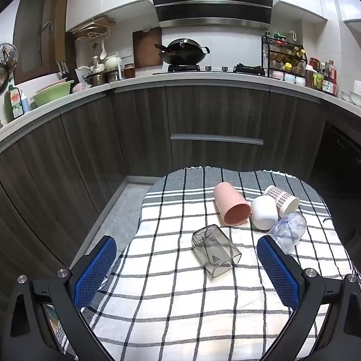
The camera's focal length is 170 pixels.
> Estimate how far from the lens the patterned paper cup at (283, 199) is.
380 millimetres.
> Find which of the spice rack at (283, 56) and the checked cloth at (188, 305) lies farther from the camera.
The spice rack.
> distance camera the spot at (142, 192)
1301 millimetres.
